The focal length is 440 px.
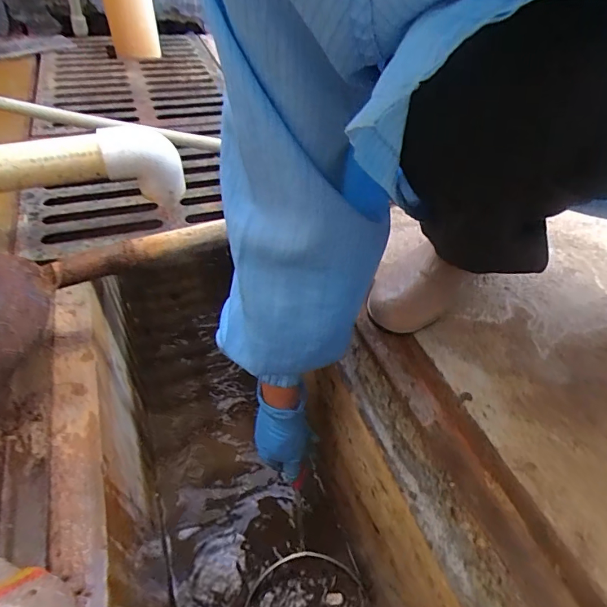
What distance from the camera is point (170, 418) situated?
0.90m

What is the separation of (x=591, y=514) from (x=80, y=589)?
0.41m

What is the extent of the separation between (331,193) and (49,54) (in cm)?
113.4

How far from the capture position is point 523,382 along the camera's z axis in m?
0.44

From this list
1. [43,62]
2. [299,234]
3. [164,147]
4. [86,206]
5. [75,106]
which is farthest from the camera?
[43,62]

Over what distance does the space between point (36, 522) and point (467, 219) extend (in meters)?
0.58

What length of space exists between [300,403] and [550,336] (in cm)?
29.0

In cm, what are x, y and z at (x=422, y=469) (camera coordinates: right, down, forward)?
(11.6, 16.1, 41.9)

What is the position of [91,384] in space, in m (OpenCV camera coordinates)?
(-0.226, 0.087, 0.467)

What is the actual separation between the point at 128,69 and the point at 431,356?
1.02m

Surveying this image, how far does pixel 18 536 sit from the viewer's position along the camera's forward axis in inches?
13.51

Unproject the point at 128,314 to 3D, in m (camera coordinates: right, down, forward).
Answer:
(-0.346, 0.022, 0.868)

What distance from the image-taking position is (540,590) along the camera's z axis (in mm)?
344

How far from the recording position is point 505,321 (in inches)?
19.82

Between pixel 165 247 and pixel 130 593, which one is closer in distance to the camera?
pixel 130 593

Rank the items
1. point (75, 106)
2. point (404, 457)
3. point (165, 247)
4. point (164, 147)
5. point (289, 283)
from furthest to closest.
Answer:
point (75, 106)
point (164, 147)
point (165, 247)
point (404, 457)
point (289, 283)

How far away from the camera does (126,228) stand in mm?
614

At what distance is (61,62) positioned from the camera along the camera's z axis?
1058 mm

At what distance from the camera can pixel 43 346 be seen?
1.544 ft

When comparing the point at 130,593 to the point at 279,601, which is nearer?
the point at 130,593

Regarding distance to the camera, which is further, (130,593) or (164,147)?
(164,147)

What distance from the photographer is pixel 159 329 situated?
0.94m

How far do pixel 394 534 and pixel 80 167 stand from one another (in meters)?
0.54
